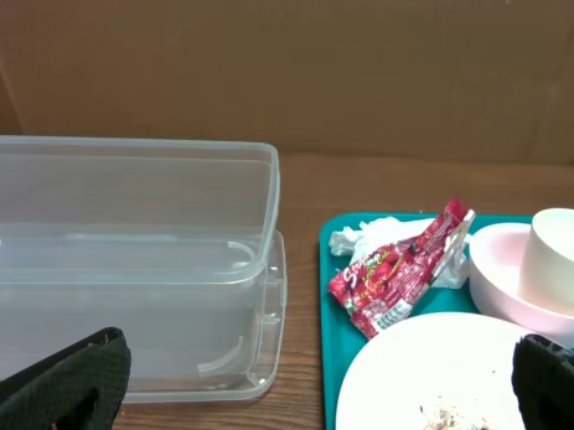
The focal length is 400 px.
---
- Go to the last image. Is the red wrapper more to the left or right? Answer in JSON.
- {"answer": "right"}
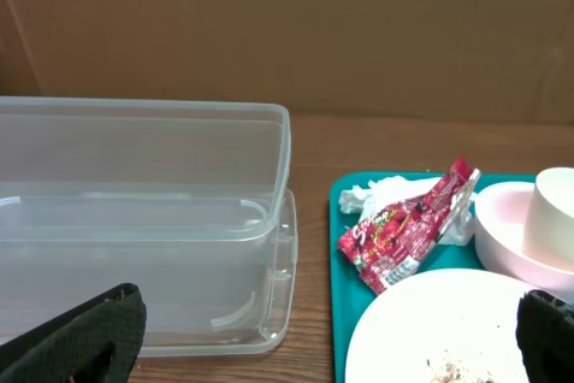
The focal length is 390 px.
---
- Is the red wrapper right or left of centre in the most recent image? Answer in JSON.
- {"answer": "right"}
